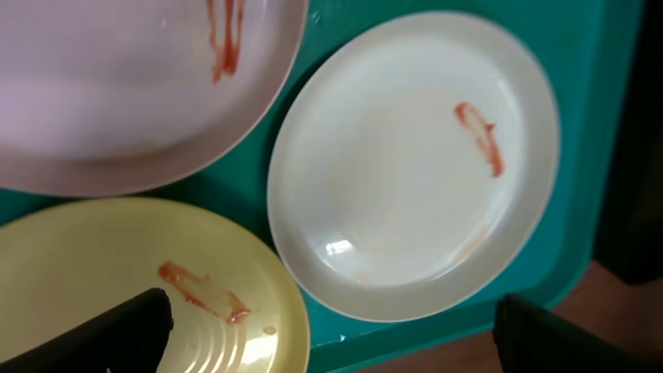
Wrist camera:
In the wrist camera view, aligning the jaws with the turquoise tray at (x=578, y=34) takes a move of 16 centimeters to the right and 7 centimeters up.
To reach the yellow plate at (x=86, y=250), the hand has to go left.
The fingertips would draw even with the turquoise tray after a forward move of 17 centimeters.
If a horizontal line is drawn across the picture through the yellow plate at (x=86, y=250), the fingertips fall below it.
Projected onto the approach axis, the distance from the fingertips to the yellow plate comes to 7 centimeters.
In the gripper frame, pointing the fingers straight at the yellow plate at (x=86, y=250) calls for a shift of 12 centimeters to the left and 3 centimeters down.
